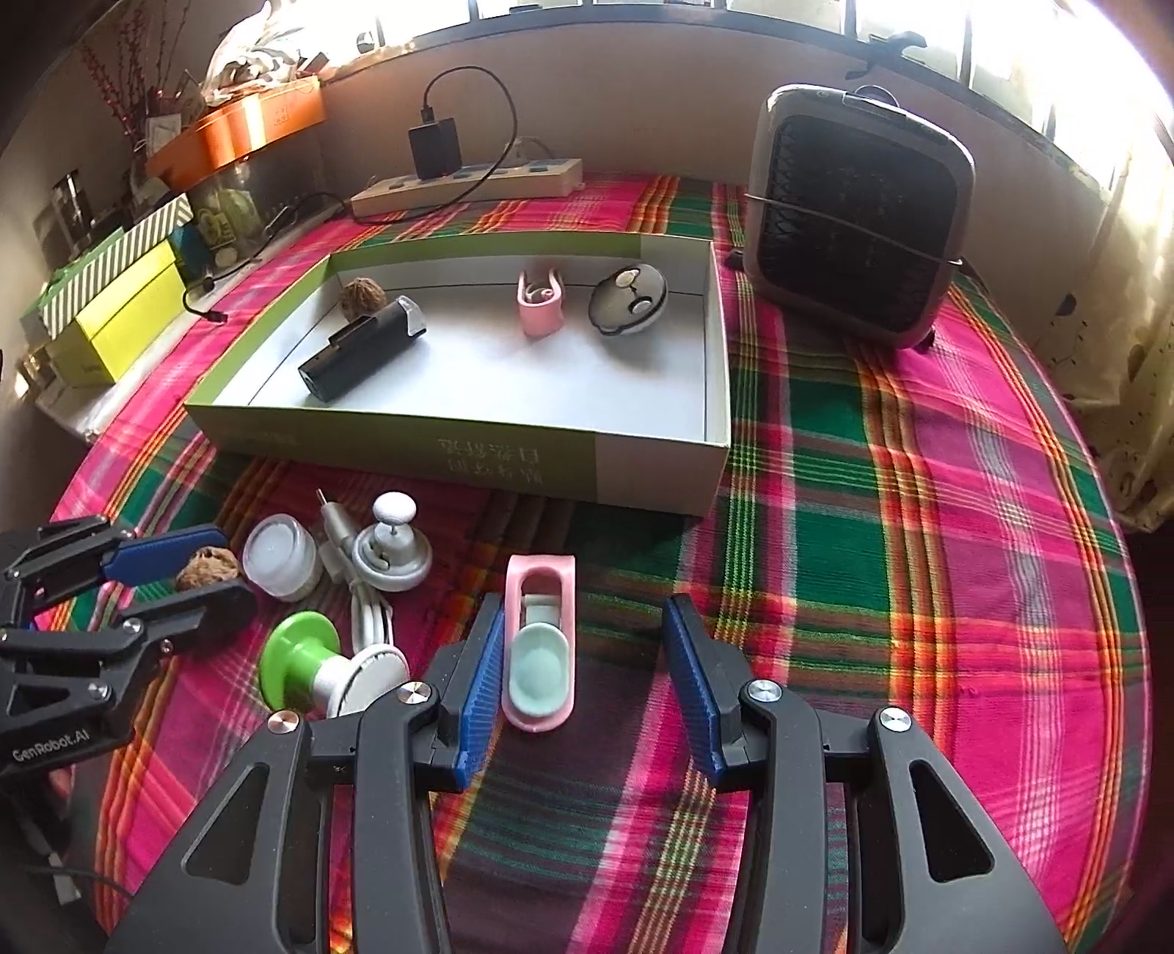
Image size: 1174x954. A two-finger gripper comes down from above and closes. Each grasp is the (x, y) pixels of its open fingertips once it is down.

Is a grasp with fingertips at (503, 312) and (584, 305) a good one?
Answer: Yes

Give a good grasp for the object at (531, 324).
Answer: [[501, 315], [586, 306]]

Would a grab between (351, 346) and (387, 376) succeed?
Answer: Yes

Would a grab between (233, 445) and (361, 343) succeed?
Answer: No

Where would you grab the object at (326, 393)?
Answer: [[306, 406], [429, 320]]

